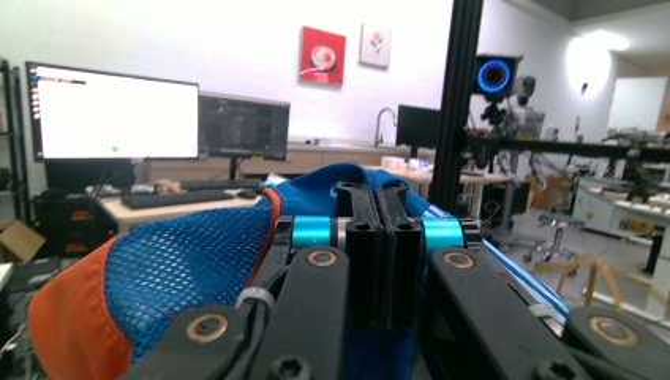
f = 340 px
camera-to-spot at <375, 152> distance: 311 cm
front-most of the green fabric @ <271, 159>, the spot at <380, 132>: no green fabric visible
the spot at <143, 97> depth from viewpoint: 147 cm
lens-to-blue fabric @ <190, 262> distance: 10 cm
